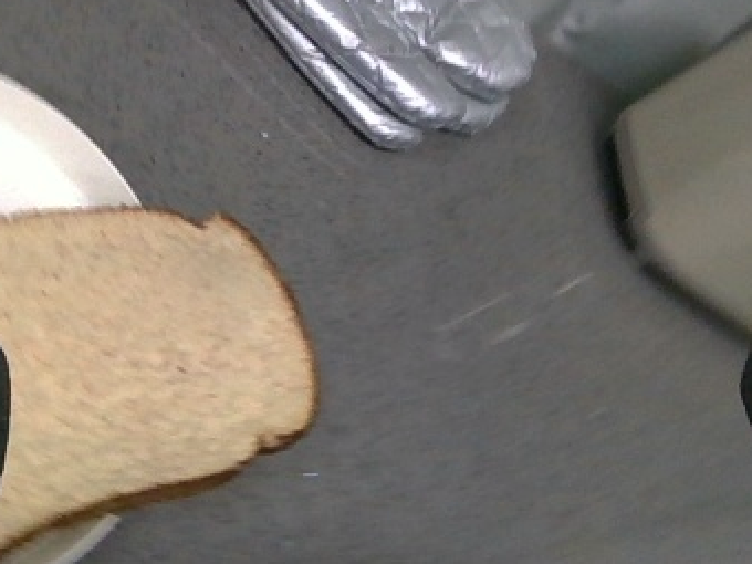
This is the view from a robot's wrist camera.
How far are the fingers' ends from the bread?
~21.2 centimeters
